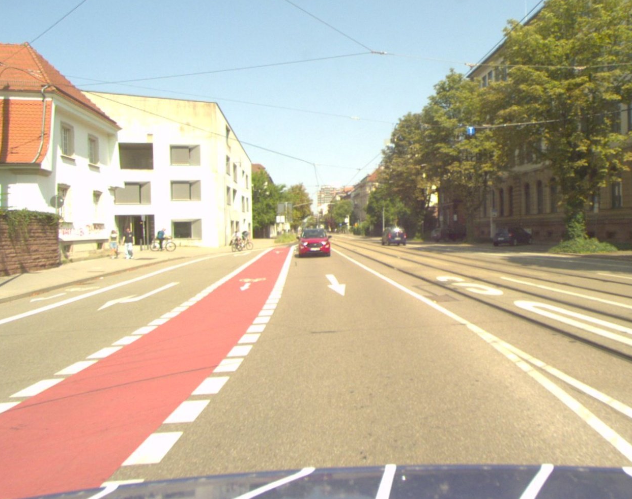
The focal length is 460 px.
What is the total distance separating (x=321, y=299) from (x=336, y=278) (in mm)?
4384

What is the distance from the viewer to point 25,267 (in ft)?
66.1

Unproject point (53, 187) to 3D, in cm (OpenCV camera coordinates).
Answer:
(-1193, -295, 2409)

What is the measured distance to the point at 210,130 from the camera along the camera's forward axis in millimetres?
45187

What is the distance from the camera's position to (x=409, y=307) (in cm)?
938

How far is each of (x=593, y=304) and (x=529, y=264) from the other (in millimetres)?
10317

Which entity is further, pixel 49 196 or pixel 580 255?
pixel 49 196

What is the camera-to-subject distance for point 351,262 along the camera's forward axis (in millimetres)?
21802

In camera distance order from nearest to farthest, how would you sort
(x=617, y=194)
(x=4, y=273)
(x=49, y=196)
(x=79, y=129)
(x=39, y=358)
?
(x=39, y=358)
(x=4, y=273)
(x=49, y=196)
(x=79, y=129)
(x=617, y=194)

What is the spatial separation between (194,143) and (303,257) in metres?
24.0

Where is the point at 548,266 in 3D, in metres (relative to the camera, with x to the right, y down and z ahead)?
(9.05, 0.69, 16.68)

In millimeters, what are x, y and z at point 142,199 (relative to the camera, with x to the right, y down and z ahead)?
(-15295, -4676, 45893)

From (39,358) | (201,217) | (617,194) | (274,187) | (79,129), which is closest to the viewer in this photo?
(39,358)

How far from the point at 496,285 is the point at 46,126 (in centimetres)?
2088

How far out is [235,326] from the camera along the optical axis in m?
8.77

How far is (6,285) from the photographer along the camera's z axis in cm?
1702

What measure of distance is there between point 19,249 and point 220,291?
1042 centimetres

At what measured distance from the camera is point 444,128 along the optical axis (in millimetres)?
37430

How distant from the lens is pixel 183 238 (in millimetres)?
45640

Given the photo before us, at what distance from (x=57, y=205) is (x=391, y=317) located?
19.5m

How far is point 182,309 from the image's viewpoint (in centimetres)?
1108

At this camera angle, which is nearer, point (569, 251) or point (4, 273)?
point (4, 273)

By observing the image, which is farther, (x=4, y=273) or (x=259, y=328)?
(x=4, y=273)
